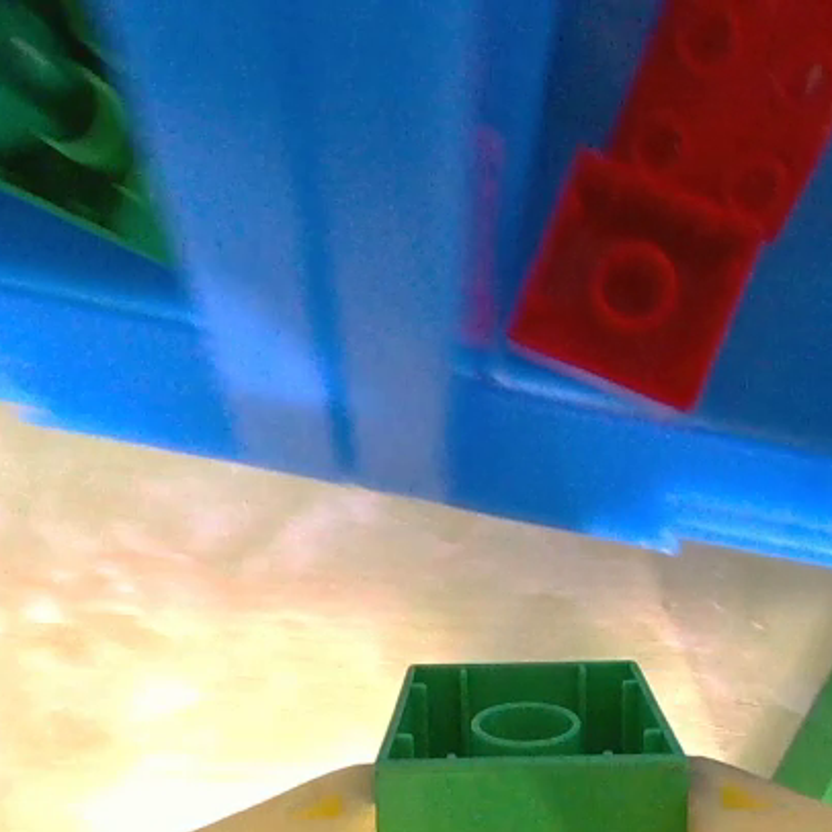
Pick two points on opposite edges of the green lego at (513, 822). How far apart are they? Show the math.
True size ≈ 2.9 cm
Opposite edges: (378, 822), (685, 822)
Size in the image = 685 − 378 = 307 px
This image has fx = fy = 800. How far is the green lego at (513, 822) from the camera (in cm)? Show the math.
Depth = focal length × true size / size in the image = 800 × 2.9 / 307 = 7.6 cm
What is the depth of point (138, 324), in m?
0.097
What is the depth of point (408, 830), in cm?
7.6
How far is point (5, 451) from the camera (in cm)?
15.3
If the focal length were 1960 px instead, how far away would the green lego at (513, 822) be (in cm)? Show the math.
Depth = focal length × true size / size in the image = 1960 × 2.9 / 307 = 18.5 cm
